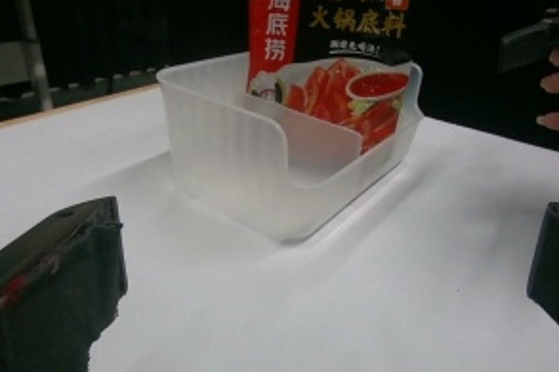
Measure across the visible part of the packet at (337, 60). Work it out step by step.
Physical span ~ 13.5 cm
Edges: (251, 59), (409, 62)
Span in pixels = sqrt((409 - 251)**2 + (62 - 59)**2) = 158 px
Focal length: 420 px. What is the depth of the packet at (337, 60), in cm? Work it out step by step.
Depth = focal length * physical span / span in pixels = 420 * 13.5 / 158 = 35.9 cm
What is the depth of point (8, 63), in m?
1.591
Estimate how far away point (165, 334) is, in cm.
22.2
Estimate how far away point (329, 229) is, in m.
0.319
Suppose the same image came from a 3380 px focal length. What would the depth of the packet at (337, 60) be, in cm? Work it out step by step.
Depth = focal length * physical span / span in pixels = 3380 * 13.5 / 158 = 288.8 cm
